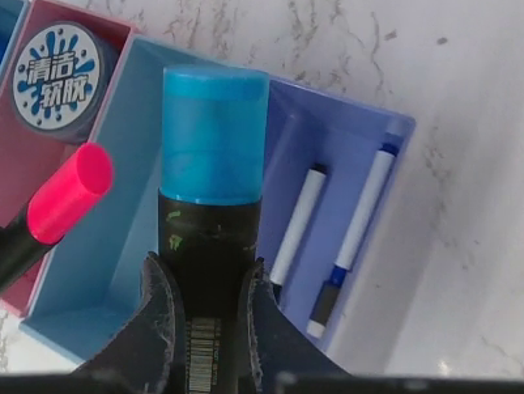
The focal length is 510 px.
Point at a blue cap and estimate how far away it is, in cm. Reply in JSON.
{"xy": [214, 153], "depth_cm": 11.9}
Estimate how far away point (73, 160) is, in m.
0.18
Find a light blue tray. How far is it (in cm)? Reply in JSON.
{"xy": [116, 245], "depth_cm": 32.7}
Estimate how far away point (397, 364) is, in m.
0.28
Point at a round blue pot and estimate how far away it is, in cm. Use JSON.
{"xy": [62, 81], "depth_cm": 27.5}
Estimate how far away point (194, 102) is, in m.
0.12
